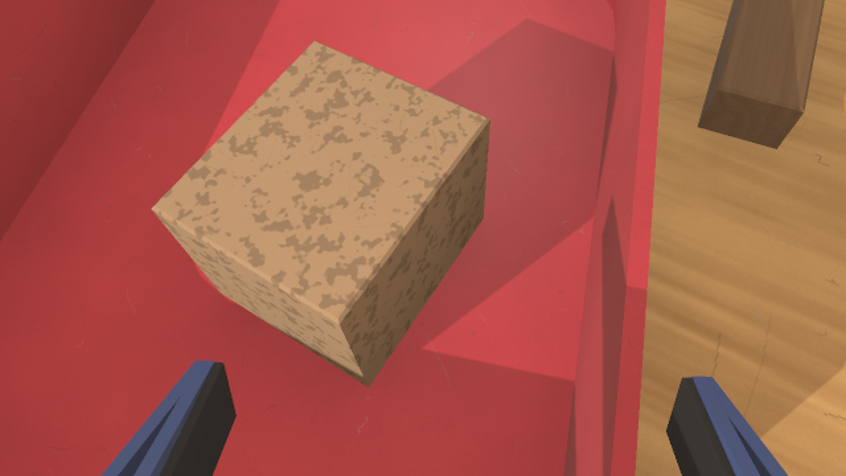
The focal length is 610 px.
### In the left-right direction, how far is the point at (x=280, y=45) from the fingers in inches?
Close to 2.6 inches left.

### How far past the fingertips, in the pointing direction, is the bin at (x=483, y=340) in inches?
2.7 inches forward.

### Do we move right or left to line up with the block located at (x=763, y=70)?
Confirmed: right.

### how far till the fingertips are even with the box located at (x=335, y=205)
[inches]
2.3 inches.

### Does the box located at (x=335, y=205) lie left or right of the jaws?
Easy: left.

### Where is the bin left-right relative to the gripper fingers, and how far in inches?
For the bin: 0.4 inches right.

